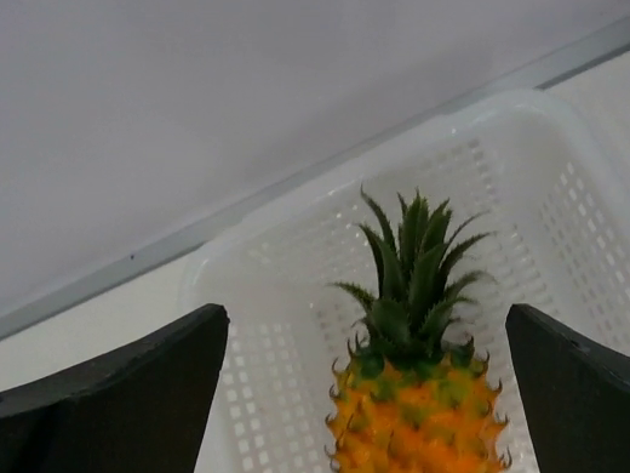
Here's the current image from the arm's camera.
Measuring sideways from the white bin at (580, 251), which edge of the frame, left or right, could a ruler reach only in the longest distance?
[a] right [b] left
[b] left
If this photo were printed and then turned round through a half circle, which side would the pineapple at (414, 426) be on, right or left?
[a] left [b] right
[a] left
